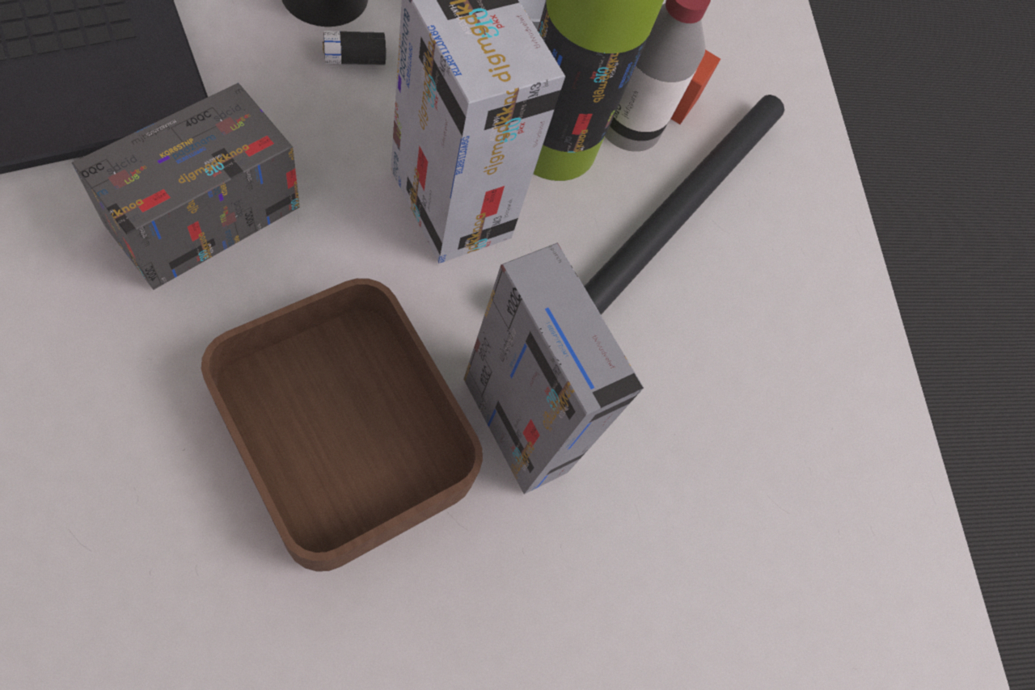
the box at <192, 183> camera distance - 0.545 meters
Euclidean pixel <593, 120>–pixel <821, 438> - 0.300 meters
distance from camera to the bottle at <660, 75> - 0.635 meters
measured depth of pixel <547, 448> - 0.497 meters
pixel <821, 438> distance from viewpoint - 0.640 meters
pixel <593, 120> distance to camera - 0.625 meters
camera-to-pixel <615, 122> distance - 0.698 meters
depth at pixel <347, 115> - 0.682 meters
